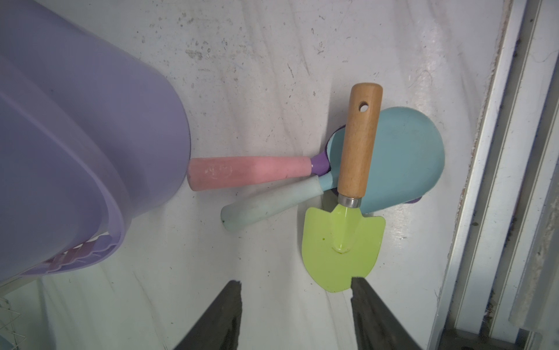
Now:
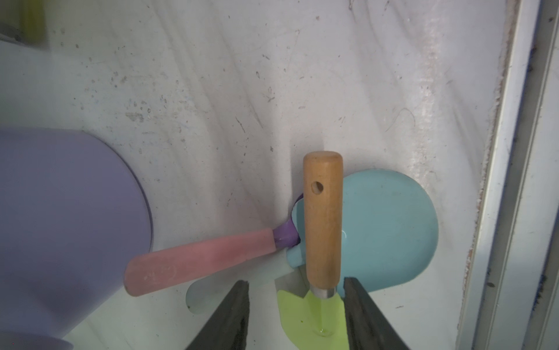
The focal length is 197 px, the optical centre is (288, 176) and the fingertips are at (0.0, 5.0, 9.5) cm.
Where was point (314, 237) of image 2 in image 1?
[353, 149]
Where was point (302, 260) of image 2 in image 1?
[332, 183]
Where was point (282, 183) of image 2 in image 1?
[318, 124]
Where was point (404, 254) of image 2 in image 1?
[417, 177]
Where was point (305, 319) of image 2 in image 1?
[327, 236]
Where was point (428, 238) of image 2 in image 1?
[436, 167]
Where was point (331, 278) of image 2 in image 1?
[360, 188]
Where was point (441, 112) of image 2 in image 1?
[452, 76]
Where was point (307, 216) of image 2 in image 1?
[350, 132]
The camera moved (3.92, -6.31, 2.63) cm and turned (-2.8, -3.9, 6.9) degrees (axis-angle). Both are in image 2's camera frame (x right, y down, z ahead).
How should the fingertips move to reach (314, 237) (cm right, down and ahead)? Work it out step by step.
Same point in image 1: (353, 149)
Lens distortion: small
Corrected for the turn = (353, 149) rotated by (2.8, 3.9, -6.9) degrees = (364, 130)
Shift in y = 130 - 237 = -107 px
Pixels from centre = 130 - 176 = -46 px
Depth = (focal length × move down - pixels from centre × move ahead) / shift = (197 × (-6.31) - (-46) × 2.63) / (-107) = (-1243.07 - (-120.98)) / (-107) = -1122.09 / (-107) = 10.5 cm
Right of the camera ≈ 1.4 cm
Down from the camera ≈ 3.1 cm
Offset = (right, down, depth) - fingertips = (1.4, 3.1, 10.5) - (0.0, 5.0, 9.5) = (1.4, -1.9, 1.0) cm
Between the fingers? no
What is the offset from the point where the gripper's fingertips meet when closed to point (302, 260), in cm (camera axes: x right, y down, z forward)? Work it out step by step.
Same point in image 1: (332, 183)
Lens distortion: small
Corrected for the turn = (332, 183) rotated by (2.8, 3.9, -6.9) degrees = (346, 167)
Shift in y = 167 - 260 = -93 px
Pixels from centre = 167 - 176 = -9 px
Depth = (focal length × move down - pixels from centre × move ahead) / shift = (197 × (-6.31) - (-9) × 2.63) / (-93) = (-1243.07 - (-23.67)) / (-93) = -1219.4 / (-93) = 13.1 cm
Right of the camera ≈ 0.9 cm
Down from the camera ≈ 5.3 cm
Offset = (right, down, depth) - fingertips = (0.9, 5.3, 13.1) - (0.0, 5.0, 9.5) = (0.9, 0.3, 3.6) cm
Between the fingers? no
